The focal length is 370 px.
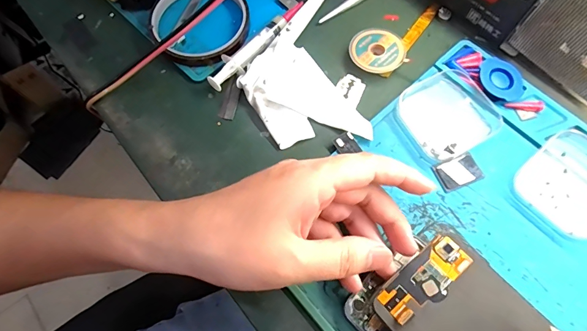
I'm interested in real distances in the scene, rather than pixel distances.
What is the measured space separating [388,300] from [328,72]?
7.12 inches

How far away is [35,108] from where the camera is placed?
1.061 meters

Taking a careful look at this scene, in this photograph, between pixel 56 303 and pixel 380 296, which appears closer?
pixel 380 296

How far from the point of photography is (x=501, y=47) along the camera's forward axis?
0.306 metres

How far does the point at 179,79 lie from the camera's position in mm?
307

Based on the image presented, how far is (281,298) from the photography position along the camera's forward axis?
245 millimetres

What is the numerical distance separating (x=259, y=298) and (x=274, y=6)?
25.7cm

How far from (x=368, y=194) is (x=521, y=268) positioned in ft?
0.392

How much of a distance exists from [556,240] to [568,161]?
60 millimetres

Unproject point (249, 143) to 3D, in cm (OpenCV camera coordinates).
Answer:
(-3.5, -1.7, 28.7)

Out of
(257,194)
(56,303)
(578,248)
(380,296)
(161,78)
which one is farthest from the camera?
(56,303)

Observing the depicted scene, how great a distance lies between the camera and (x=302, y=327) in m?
0.237

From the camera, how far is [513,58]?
1.012 feet

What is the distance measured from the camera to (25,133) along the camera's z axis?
3.584ft

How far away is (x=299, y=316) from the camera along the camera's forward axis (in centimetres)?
24.0

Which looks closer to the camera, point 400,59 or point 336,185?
point 336,185

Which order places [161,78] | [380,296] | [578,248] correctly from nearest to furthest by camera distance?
1. [380,296]
2. [578,248]
3. [161,78]

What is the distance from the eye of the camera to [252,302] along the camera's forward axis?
0.244 metres

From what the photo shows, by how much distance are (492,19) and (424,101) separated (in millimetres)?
88

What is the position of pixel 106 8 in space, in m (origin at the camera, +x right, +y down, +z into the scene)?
(-0.171, -0.144, 0.326)

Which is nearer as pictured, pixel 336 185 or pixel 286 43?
pixel 336 185

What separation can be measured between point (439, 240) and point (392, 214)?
3.3 cm

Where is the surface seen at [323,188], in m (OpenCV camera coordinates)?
(0.016, 0.012, 0.198)
